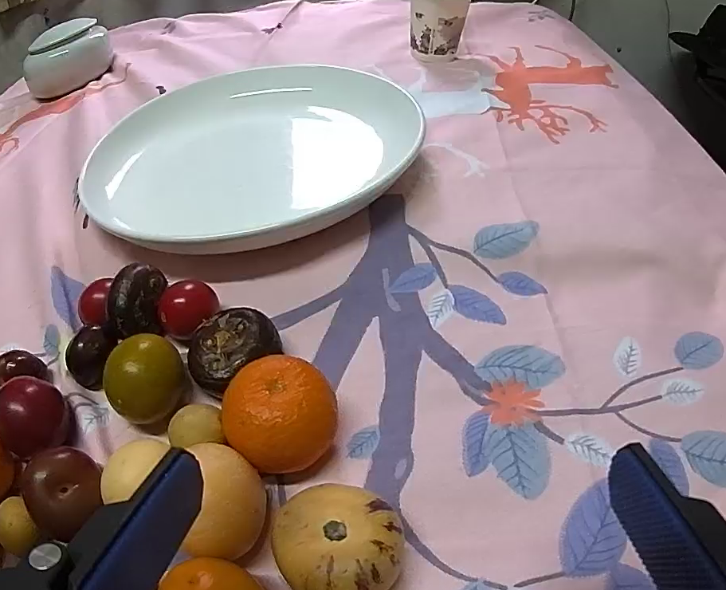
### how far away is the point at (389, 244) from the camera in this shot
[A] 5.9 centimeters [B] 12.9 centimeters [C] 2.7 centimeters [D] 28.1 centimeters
D

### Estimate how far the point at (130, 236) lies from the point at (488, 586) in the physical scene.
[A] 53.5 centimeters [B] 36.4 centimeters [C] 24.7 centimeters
C

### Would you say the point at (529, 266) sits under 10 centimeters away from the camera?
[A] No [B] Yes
A

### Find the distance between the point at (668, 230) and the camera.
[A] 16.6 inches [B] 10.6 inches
B

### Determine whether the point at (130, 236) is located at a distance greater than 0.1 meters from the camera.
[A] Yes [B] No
A

